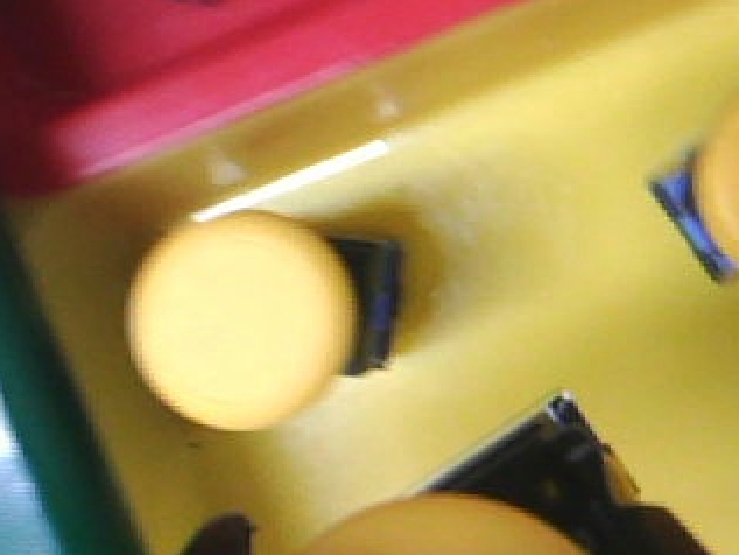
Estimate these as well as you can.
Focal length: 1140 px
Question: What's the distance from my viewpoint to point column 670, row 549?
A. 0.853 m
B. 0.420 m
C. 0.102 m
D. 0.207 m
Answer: C.

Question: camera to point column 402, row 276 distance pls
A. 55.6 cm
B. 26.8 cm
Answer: B.

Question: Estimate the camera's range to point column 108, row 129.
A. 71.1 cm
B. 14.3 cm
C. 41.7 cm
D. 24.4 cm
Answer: D.

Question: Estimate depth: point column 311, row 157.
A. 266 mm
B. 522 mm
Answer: A.

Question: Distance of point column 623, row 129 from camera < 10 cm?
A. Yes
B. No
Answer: B.

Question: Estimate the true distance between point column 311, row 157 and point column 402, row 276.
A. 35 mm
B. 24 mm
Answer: A.

